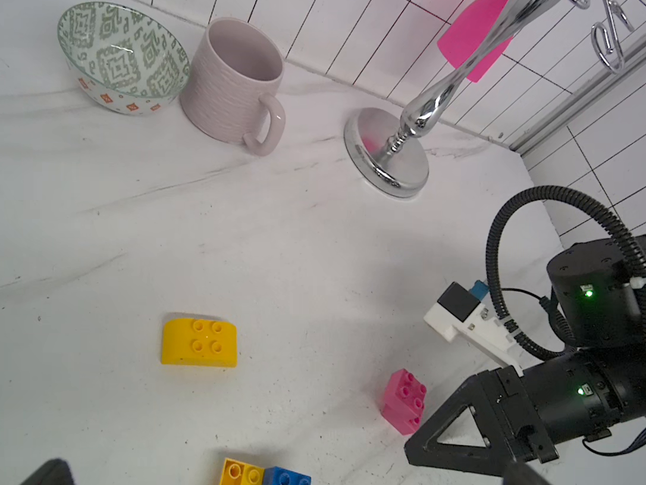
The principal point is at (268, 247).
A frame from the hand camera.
State the position of the lilac mug relative to the fingertips of the gripper as x, y, z values in inches, with the camera axes being x forward, y left, z up. (12.6, 2.5, 7.9)
